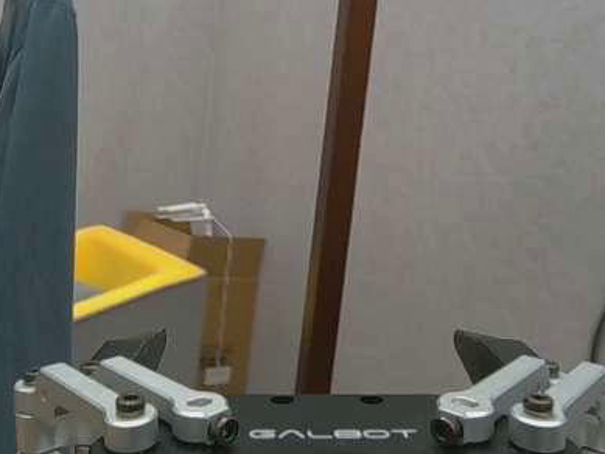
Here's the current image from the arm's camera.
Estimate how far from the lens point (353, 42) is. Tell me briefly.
In this image, the depth of point (353, 42) is roughly 72 cm.
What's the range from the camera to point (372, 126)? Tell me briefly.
Point (372, 126) appears at a camera distance of 178 cm.
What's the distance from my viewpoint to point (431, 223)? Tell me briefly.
The camera sees point (431, 223) at a depth of 163 cm.
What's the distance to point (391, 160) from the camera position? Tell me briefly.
Point (391, 160) sits 175 cm from the camera.
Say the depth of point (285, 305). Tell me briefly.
Seen from the camera, point (285, 305) lies at a depth of 212 cm.
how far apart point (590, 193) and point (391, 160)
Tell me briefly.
Taking depth into account, point (590, 193) and point (391, 160) are 59 cm apart.
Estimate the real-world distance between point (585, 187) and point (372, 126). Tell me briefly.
The distance of point (585, 187) from point (372, 126) is about 66 cm.
